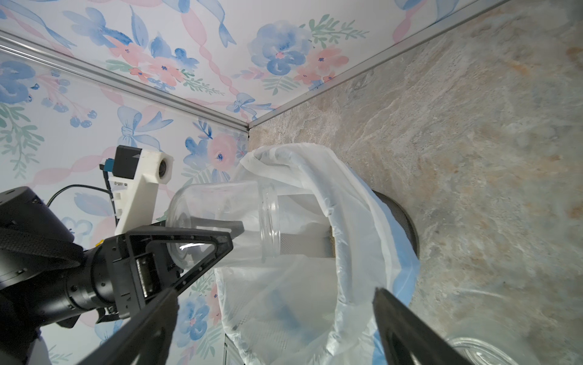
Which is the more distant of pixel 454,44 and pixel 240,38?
Pixel 240,38
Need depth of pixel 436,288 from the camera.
Approximately 0.325m
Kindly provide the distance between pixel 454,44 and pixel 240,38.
Approximately 0.407m
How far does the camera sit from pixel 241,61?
Approximately 0.525m
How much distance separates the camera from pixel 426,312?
Approximately 0.331m
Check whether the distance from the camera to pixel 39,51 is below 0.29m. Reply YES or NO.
NO
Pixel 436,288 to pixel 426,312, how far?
Approximately 0.041m
